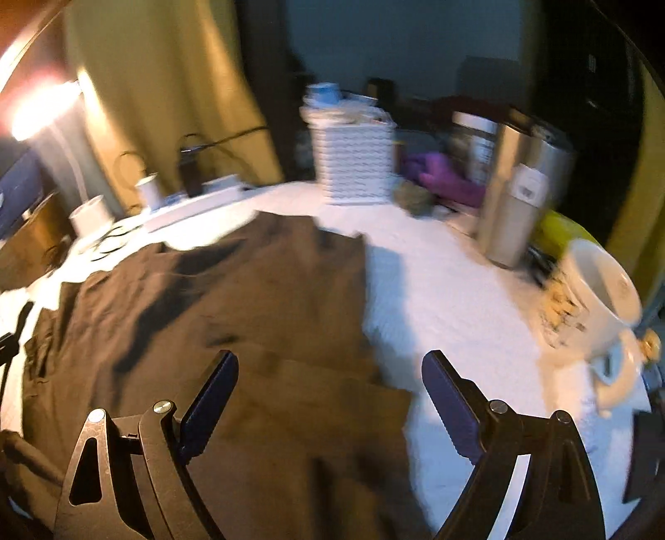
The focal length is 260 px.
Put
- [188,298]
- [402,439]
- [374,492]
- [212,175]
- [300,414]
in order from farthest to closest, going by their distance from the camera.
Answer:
[212,175] > [188,298] > [300,414] > [402,439] > [374,492]

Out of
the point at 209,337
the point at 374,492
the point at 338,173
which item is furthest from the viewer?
the point at 338,173

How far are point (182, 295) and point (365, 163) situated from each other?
270 millimetres

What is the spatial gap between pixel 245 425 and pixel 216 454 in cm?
3.2

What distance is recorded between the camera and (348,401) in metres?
0.155

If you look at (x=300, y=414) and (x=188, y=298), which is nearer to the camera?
(x=300, y=414)

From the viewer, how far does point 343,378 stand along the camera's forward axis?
0.546 feet

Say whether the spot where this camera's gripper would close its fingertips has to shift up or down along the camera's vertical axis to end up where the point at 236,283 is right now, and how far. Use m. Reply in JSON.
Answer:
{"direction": "up", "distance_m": 0.038}

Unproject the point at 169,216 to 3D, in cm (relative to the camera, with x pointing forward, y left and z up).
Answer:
(35.7, 26.7, 11.4)

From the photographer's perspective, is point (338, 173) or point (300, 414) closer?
point (300, 414)

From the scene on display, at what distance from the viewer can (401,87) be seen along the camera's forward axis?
1.479 ft

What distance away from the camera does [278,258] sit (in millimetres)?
266

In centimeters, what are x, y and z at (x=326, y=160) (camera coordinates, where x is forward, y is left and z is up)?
(30.4, 0.5, 16.1)

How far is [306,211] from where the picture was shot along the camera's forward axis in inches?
13.63

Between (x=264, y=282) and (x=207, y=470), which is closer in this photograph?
(x=207, y=470)

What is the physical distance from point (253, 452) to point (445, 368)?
0.133m

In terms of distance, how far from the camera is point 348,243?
26.7 cm

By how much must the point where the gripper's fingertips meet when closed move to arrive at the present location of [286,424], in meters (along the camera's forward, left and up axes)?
(0.022, 0.030, -0.057)

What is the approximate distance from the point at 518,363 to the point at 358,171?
28.8cm

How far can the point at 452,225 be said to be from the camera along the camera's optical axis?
29.0cm

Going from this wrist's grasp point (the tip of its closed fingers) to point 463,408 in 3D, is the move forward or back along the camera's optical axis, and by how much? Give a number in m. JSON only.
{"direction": "back", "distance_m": 0.060}

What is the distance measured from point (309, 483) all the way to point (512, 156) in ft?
0.950

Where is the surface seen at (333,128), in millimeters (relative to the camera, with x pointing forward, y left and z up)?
(269, -5, 189)

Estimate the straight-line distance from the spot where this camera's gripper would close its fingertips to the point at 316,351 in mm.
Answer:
57

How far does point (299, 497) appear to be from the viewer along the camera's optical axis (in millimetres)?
115

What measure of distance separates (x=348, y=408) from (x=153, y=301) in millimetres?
212

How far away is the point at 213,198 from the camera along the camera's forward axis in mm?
373
